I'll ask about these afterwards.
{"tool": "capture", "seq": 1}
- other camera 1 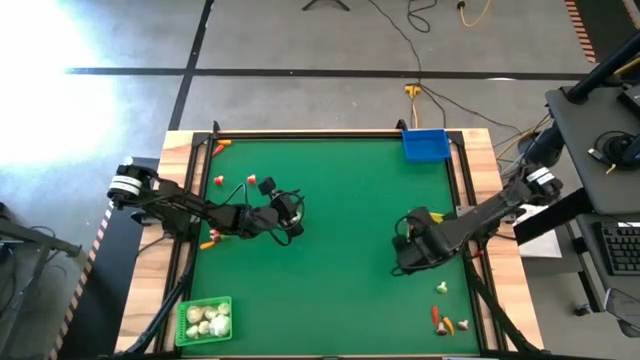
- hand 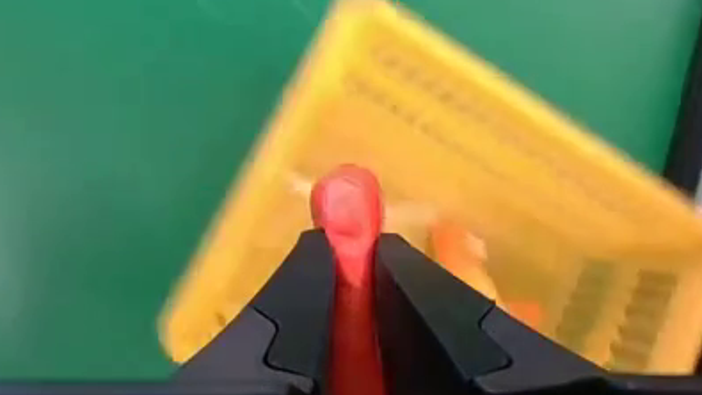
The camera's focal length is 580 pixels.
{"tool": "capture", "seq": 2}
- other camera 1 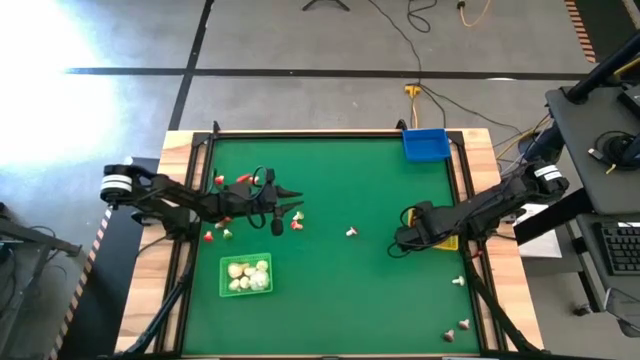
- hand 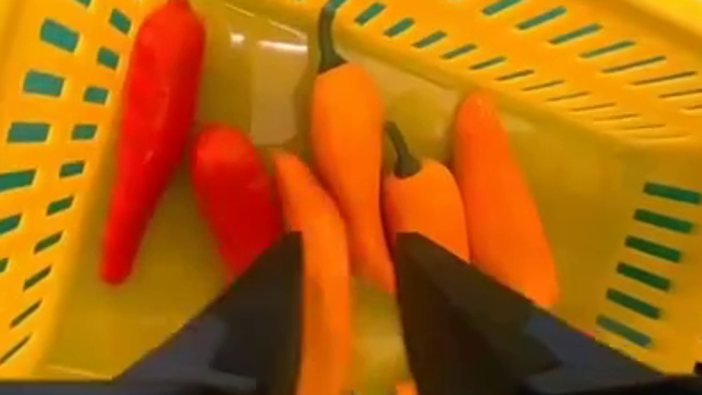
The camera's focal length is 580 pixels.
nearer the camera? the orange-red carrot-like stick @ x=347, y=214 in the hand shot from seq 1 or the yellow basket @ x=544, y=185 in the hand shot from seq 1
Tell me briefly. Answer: I'd say the orange-red carrot-like stick.
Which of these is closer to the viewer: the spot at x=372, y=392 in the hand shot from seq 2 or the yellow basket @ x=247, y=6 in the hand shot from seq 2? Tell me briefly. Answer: The yellow basket @ x=247, y=6 in the hand shot from seq 2 is in front.
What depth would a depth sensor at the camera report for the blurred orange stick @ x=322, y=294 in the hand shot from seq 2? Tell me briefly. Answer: 11.2 cm from the camera.
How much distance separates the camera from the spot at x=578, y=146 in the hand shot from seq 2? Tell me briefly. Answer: I'd estimate 14.6 cm.
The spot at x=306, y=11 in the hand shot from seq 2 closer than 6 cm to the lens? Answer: No
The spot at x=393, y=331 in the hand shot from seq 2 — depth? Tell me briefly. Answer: That's 14.0 cm.
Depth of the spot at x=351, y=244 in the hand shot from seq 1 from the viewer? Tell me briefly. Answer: It's roughly 9.9 cm from the lens.
